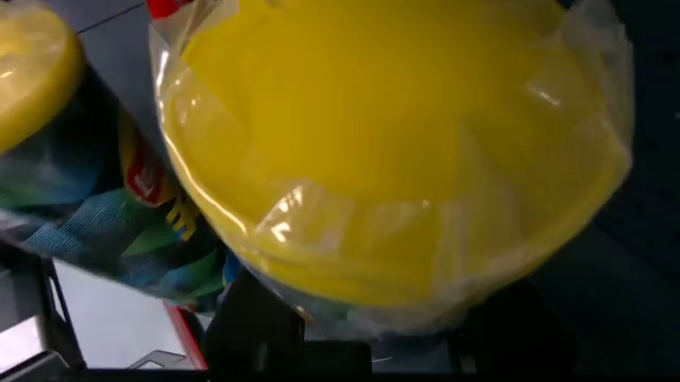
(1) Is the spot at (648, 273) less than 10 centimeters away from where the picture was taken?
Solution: no
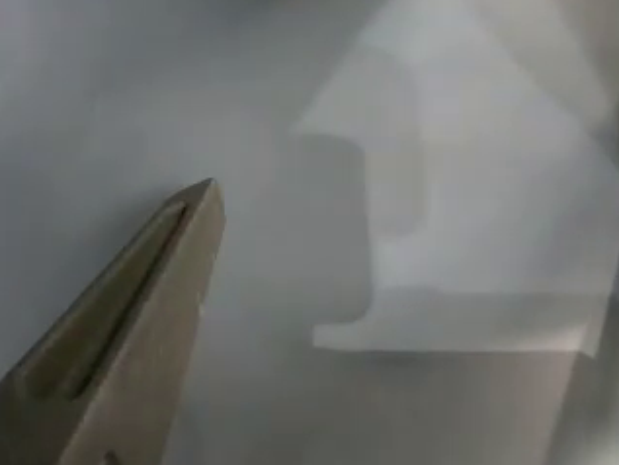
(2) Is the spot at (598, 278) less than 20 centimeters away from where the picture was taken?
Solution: yes
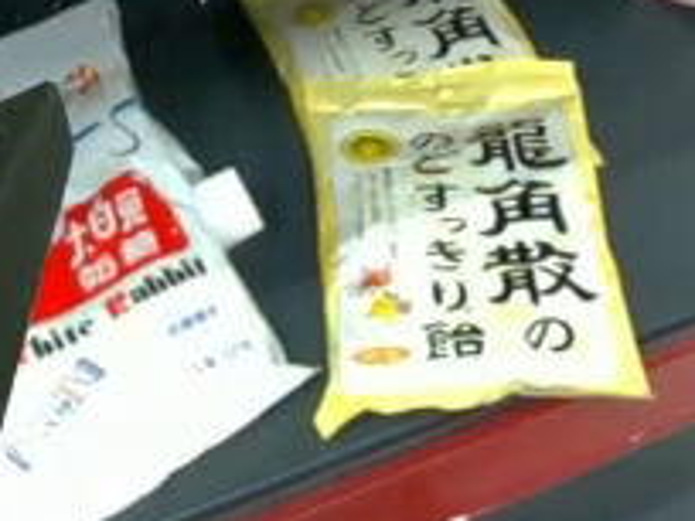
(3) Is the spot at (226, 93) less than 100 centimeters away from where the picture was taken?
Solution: yes
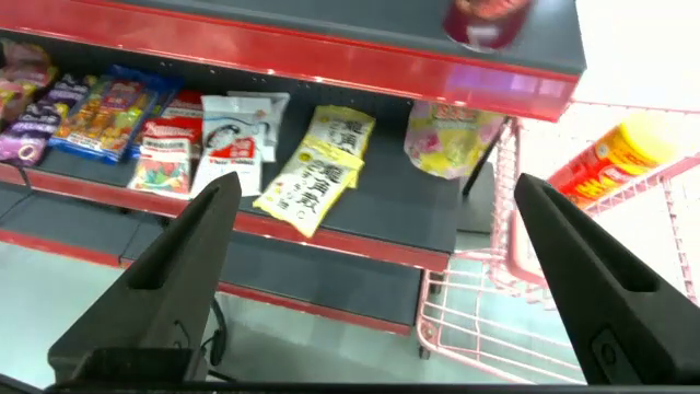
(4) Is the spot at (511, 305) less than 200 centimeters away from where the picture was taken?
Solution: yes
